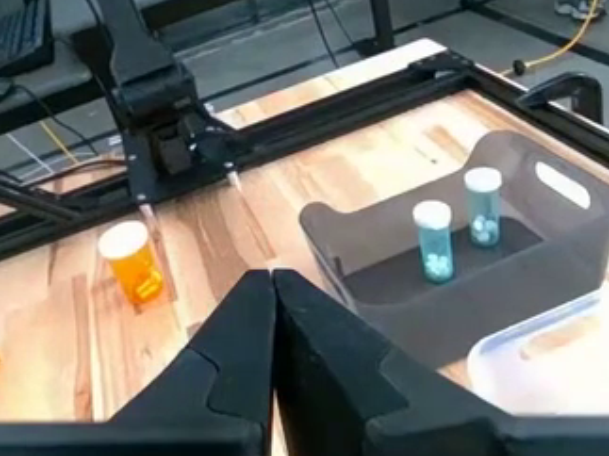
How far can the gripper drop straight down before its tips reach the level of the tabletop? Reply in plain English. The drop is 28.9 cm.
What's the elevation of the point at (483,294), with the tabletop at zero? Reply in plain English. Its height is 6.3 cm.
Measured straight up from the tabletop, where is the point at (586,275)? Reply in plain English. Its height is 2.7 cm.
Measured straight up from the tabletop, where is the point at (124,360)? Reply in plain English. It's 0.0 cm up.
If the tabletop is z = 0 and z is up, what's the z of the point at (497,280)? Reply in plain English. Its height is 6.9 cm.
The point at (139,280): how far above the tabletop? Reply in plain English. It's 2.5 cm up.
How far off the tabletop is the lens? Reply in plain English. The camera is at 36.4 cm.
